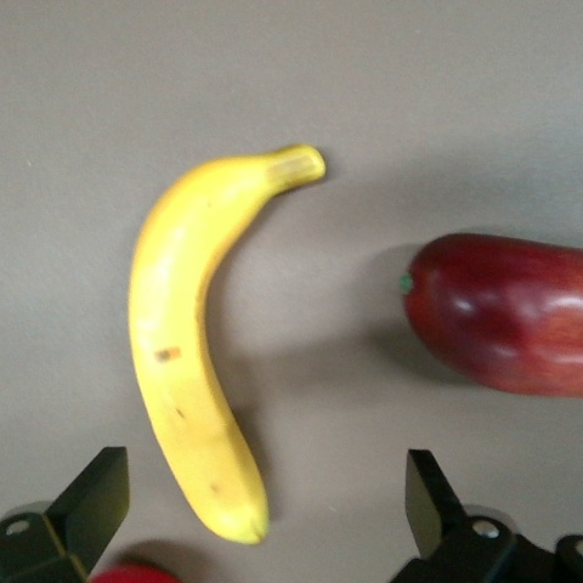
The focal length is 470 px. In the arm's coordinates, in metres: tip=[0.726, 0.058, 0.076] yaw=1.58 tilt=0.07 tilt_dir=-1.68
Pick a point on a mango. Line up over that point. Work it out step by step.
Mango: pixel (542, 316)
Spot straight below the gripper: (287, 404)
Offset right in the picture: about 0.101 m
Offset up in the picture: about 0.053 m
Picture right, in the arm's axes = (cos(yaw), sin(yaw)) = (cos(1.58), sin(1.58)) = (-0.009, 1.000)
Picture up, in the arm's axes = (-sin(yaw), cos(yaw)) = (-1.000, -0.009)
Move = offset right * picture right + offset up * picture up = 0.101 * (-0.009, 1.000) + 0.053 * (-1.000, -0.009) = (-0.054, 0.101) m
New position = tip + move = (0.726, 0.058) + (-0.054, 0.101) = (0.672, 0.159) m
Distance to move = sqrt((-0.054)^2 + 0.101^2) = 0.115 m
Lined up already (within 0.02 m)? 0.115 >= 0.02, so no
